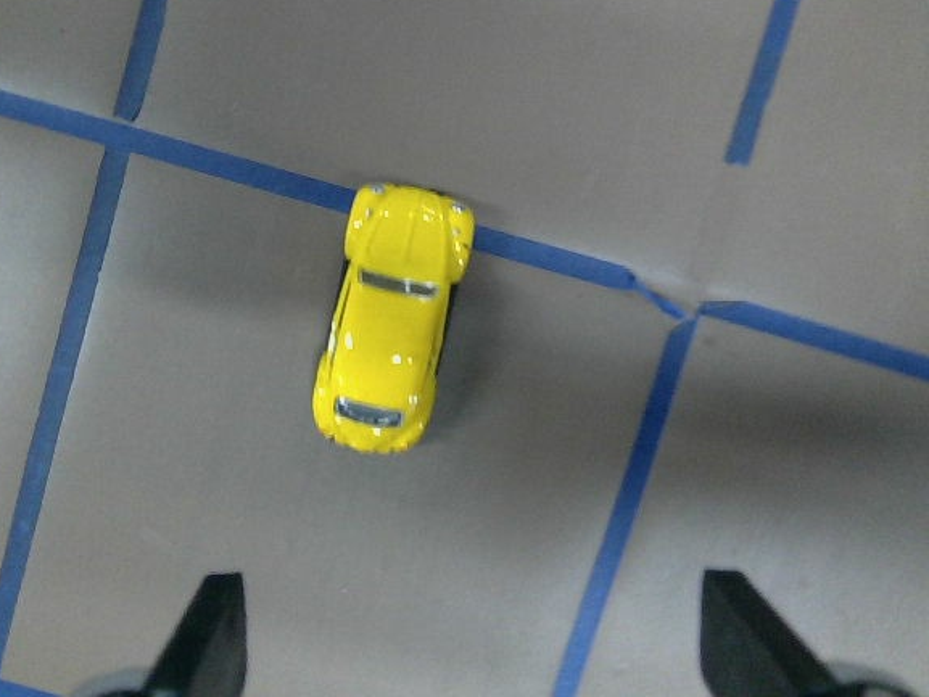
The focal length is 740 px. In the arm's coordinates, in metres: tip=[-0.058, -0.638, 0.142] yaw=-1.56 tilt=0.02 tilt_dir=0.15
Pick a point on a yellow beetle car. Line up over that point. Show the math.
Yellow beetle car: at (408, 234)
Going straight down, the gripper lands at: (449, 422)
Offset right in the image ~ -0.016 m
Offset up in the image ~ 0.078 m
Image right, in the arm's axes = (cos(yaw), sin(yaw)) = (cos(-1.56), sin(-1.56)) = (0.011, -1.000)
Image up, in the arm's axes = (-sin(yaw), cos(yaw)) = (1.000, 0.011)
Move = offset right * image right + offset up * image up = -0.016 * (0.011, -1.000) + 0.078 * (1.000, 0.011) = (0.078, 0.017) m
New position = tip + move = (-0.058, -0.638) + (0.078, 0.017) = (0.020, -0.621) m
Length of the move = sqrt(0.078**2 + 0.017**2) = 0.080 m
Lined up before the move (within 0.02 m)? 0.080 >= 0.02, so no
